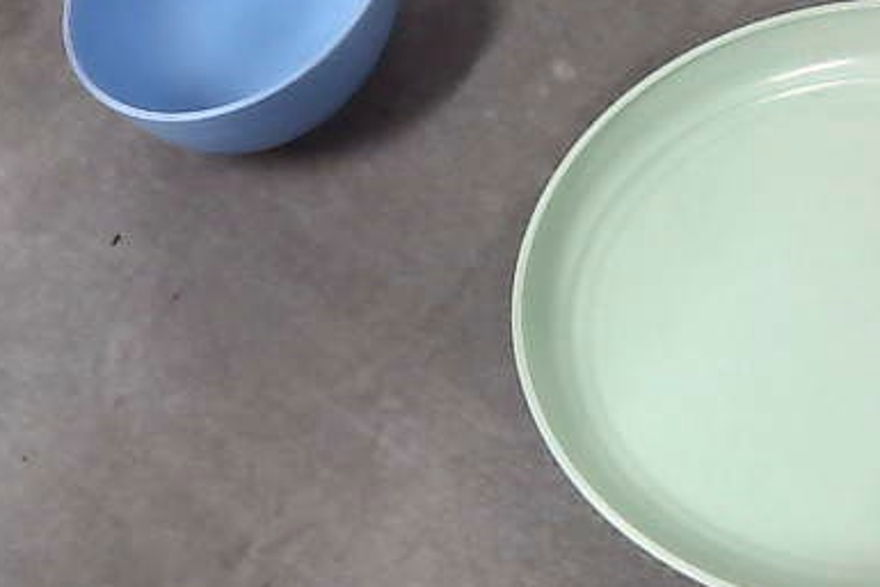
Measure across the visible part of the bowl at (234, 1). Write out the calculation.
Actual size ~ 13.3 cm
Edge pixels: (62, 19), (394, 19)
Size in pixels = 394 - 62 = 332 px
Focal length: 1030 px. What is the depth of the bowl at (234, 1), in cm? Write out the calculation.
Distance = focal length * actual size / size in pixels = 1030 * 13.3 / 332 = 41.3 cm
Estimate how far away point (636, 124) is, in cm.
34.7
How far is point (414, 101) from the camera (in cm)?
40.5
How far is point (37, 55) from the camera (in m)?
0.49
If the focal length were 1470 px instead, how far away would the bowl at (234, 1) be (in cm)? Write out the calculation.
Distance = focal length * actual size / size in pixels = 1470 * 13.3 / 332 = 58.9 cm
